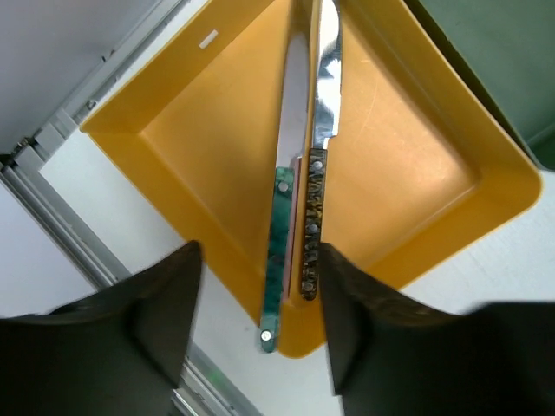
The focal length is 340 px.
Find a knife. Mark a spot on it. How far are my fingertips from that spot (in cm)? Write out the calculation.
Where the fingertips would meet: at (258, 249), depth ~ 14.9 cm
Knife: at (293, 119), depth ~ 24.0 cm
Forward = object depth - fingertip depth = 24.0 - 14.9 = 9.1 cm
Right of the fingertips ~ 2.1 cm
Down from the fingertips ~ -8.2 cm
Total distance = sqrt(forward**2 + right**2 + down**2) = sqrt(9.1**2 + 2.1**2 + (-8.2)**2) = 12.4 cm
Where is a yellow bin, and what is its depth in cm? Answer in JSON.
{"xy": [427, 173], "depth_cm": 23.9}
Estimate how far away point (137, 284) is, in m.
0.09
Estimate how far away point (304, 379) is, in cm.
28.7
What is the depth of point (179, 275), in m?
0.11
